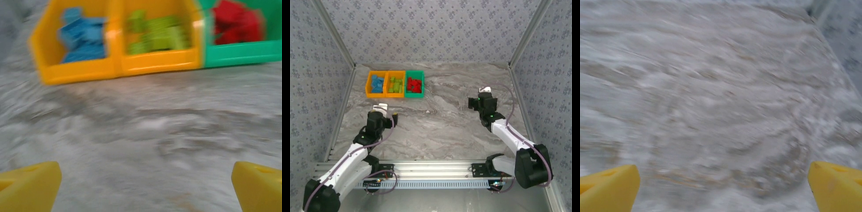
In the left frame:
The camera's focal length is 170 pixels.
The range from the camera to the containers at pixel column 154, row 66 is 251 millimeters.
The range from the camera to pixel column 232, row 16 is 274 millimeters.
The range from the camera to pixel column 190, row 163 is 204 millimeters.
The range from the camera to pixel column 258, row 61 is 243 millimeters.
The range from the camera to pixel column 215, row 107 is 241 millimeters.
